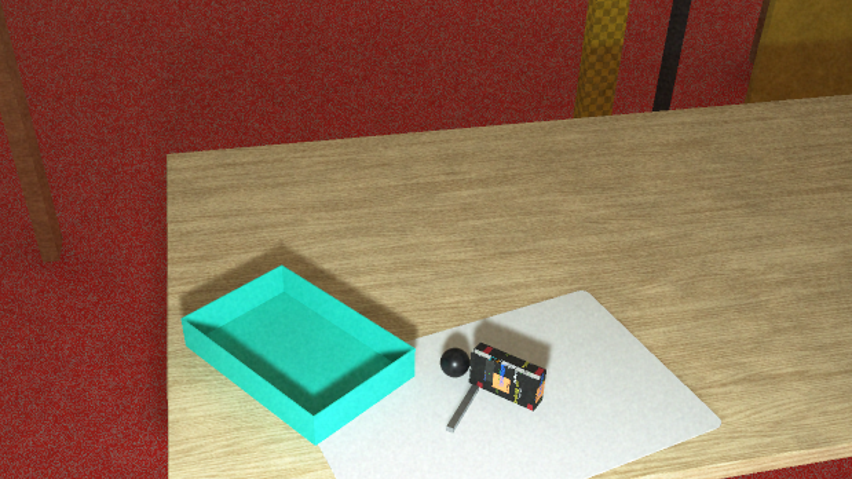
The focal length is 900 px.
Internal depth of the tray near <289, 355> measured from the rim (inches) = 1.9
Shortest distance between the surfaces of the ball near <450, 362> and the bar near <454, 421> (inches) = 0.7
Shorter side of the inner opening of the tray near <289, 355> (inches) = 6.8
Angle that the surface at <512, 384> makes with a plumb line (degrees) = 0
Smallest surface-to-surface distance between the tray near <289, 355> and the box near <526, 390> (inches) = 2.8
